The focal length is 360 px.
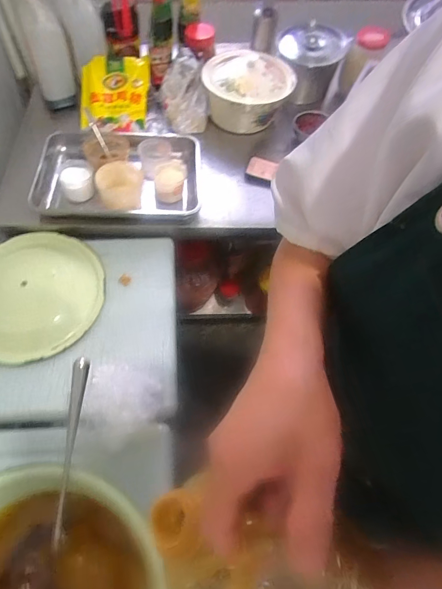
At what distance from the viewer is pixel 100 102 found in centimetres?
88.9

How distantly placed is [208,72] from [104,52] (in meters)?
0.278

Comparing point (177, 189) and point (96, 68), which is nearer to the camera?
point (177, 189)

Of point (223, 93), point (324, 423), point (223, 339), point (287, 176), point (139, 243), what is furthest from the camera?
point (223, 339)

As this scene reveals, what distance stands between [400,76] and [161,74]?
921 millimetres

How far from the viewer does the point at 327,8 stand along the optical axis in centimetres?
117.4

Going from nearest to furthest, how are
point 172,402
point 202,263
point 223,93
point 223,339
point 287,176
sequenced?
point 287,176
point 172,402
point 223,93
point 202,263
point 223,339

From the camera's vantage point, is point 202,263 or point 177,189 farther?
point 202,263

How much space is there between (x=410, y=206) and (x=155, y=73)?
0.989 metres

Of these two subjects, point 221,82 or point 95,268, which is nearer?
point 95,268

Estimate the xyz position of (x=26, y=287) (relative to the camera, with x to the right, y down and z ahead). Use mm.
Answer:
(-391, -12, 675)

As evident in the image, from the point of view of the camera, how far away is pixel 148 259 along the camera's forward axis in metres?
0.779

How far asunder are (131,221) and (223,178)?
26.1 centimetres

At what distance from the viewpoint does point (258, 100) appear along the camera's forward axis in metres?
0.907

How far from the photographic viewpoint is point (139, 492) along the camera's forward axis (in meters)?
0.573

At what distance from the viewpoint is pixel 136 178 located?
0.792 meters

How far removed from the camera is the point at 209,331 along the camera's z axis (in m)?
1.477

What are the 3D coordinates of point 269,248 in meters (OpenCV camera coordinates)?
(0.163, -0.159, 1.319)

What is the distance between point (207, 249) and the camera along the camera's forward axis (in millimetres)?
1107

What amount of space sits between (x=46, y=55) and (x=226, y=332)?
1.074 metres

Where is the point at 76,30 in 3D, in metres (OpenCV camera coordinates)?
(-0.352, -0.635, 0.850)

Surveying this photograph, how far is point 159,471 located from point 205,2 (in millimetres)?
1275

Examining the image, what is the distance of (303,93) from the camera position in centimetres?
103.5
